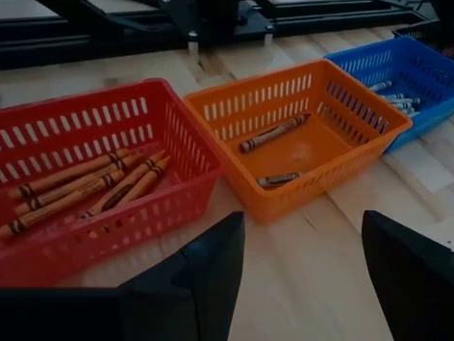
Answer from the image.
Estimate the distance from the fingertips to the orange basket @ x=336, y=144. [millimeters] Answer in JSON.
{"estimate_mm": 213}
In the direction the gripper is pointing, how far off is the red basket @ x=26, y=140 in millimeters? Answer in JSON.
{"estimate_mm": 111}
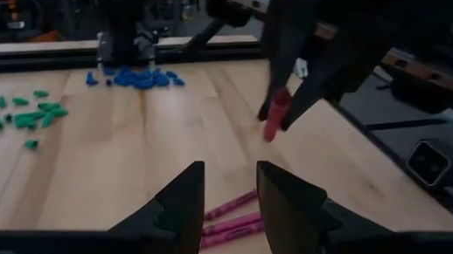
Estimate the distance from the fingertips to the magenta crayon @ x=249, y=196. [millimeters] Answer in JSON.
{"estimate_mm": 227}
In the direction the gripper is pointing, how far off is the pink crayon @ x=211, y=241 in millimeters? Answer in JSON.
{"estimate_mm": 127}
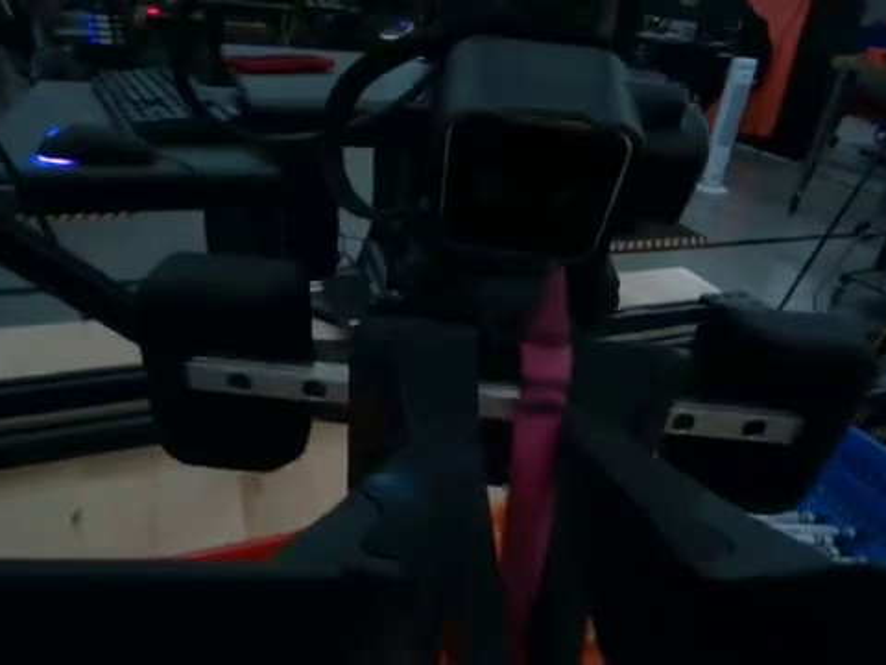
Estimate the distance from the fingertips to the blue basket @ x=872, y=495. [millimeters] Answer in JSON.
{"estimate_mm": 383}
